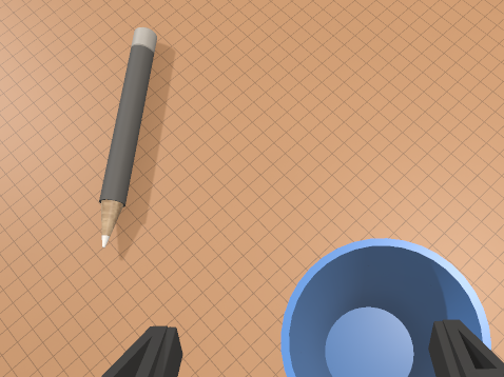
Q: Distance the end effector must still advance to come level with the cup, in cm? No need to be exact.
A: That'd be 11 cm.
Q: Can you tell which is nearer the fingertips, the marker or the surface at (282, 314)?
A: Go with the surface at (282, 314).
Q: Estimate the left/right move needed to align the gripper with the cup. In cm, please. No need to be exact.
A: Around 4 cm to the right.
